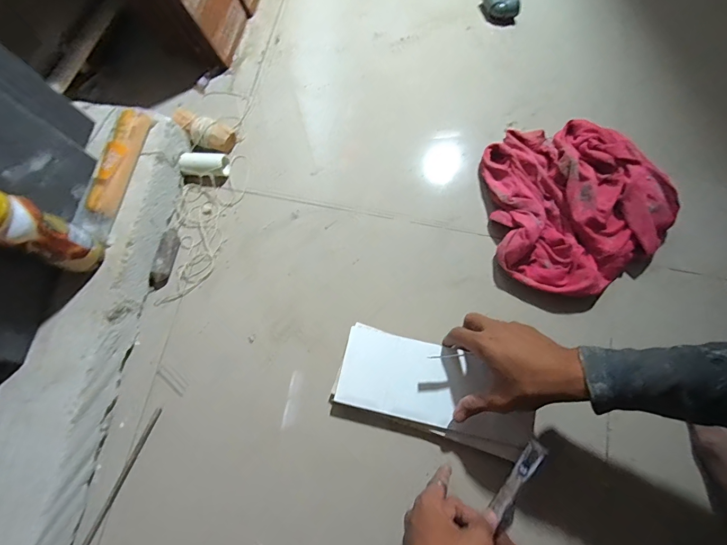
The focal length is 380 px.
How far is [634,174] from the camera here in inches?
19.80

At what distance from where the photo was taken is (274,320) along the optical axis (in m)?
0.523

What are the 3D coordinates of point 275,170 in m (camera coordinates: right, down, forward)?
(-0.137, -0.159, 0.590)

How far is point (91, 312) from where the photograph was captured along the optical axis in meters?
0.454

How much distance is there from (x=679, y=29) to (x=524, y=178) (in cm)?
53.4

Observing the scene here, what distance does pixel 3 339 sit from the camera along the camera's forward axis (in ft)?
1.384

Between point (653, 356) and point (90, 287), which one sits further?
point (90, 287)

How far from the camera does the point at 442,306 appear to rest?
1.776ft

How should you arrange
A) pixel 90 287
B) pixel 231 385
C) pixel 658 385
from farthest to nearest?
pixel 231 385
pixel 90 287
pixel 658 385

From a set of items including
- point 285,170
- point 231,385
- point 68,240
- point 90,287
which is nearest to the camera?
point 68,240

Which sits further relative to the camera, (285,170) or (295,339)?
(285,170)

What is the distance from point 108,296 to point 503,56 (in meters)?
0.710

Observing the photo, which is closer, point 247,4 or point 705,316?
point 705,316

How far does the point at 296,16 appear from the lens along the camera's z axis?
66.8cm

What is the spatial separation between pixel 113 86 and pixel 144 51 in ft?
0.256

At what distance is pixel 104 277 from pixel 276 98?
1.229 feet

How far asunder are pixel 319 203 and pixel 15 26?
1.534ft

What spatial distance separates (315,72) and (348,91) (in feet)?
0.232

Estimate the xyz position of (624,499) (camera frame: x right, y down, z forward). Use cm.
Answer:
(31.5, 27.3, 44.6)

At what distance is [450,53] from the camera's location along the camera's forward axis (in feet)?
2.134

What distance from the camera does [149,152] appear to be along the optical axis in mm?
519

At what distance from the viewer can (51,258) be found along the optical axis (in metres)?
0.414

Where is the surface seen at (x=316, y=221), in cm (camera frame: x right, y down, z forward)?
(-7.1, -7.6, 56.5)
